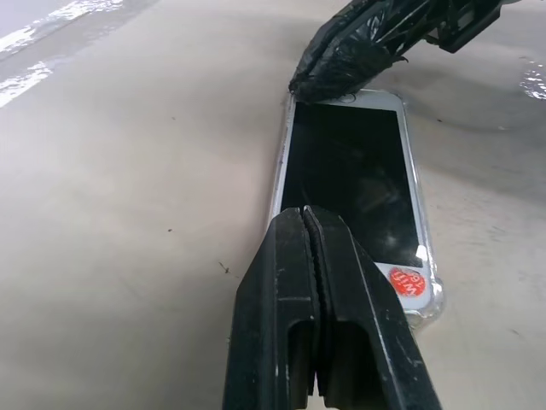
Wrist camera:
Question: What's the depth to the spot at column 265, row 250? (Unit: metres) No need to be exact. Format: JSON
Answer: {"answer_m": 0.07}

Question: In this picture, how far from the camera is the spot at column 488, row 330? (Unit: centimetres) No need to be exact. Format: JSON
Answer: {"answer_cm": 10}

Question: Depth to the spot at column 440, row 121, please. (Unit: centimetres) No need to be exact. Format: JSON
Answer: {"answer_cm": 16}

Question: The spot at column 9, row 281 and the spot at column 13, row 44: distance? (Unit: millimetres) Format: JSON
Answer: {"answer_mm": 175}

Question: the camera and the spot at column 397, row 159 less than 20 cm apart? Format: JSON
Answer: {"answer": true}

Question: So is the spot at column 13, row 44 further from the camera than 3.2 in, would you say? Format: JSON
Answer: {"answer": true}

